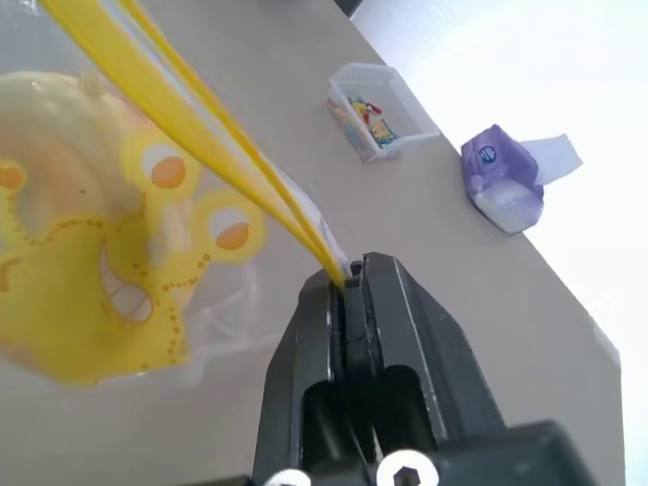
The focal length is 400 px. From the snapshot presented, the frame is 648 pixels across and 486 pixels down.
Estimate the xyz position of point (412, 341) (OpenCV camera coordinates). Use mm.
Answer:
(15, 16, 63)

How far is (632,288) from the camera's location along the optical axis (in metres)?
0.68

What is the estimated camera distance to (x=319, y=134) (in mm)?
396

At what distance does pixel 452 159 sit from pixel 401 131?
12.8 cm

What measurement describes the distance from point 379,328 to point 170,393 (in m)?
0.15

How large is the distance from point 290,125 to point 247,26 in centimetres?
13.0

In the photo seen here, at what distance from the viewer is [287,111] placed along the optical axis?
0.38 m

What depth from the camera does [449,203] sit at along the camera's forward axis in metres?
0.49

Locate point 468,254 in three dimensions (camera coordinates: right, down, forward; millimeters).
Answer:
(167, 14, 452)

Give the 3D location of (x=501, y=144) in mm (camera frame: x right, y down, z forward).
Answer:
(248, -135, 545)

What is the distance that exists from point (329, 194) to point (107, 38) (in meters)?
0.29

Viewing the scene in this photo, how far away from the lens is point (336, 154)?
1.298 feet

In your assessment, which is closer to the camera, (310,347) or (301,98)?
(310,347)

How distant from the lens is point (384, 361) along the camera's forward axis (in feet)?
0.20

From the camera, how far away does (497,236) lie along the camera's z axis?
529 mm

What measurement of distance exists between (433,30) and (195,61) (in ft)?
1.97

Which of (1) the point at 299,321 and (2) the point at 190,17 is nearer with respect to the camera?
(1) the point at 299,321

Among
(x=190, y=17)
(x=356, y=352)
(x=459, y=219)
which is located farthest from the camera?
(x=459, y=219)

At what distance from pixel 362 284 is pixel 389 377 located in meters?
0.02

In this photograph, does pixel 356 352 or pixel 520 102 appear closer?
pixel 356 352

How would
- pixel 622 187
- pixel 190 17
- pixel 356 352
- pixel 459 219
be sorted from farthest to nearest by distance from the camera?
pixel 622 187, pixel 459 219, pixel 190 17, pixel 356 352

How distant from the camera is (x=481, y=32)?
72.1cm

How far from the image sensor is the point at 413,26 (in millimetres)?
783
